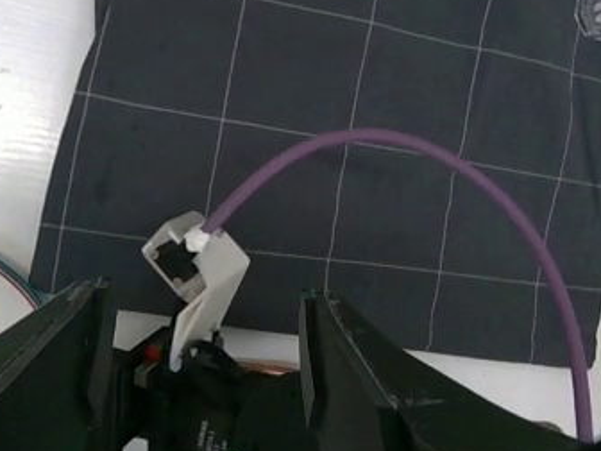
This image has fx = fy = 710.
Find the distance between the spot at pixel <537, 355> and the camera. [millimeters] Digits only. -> 608
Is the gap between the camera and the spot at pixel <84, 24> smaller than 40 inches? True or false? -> True
